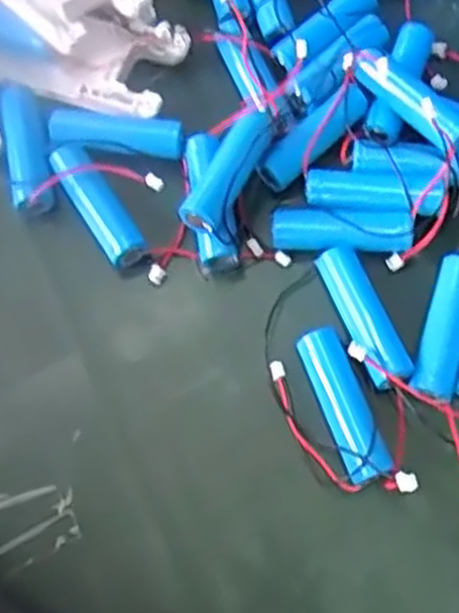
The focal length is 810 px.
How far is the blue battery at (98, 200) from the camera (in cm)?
28.3
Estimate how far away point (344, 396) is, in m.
0.254
